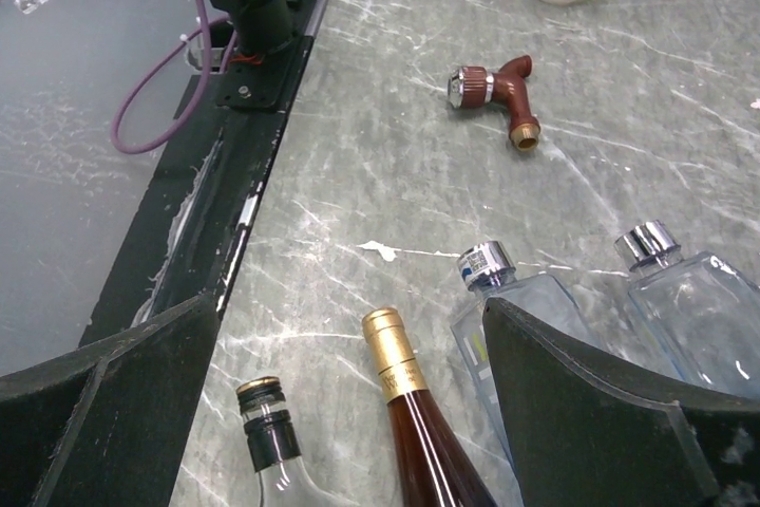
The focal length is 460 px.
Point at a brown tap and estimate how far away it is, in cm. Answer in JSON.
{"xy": [479, 87], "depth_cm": 41.8}
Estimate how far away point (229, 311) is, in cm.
38.8
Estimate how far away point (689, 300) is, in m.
0.266
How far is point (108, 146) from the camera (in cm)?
49.1
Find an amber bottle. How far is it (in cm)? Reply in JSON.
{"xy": [439, 475], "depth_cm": 26.5}
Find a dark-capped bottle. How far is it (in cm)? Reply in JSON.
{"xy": [268, 417], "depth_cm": 27.6}
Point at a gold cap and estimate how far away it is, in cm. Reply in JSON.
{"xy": [383, 322], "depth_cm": 31.5}
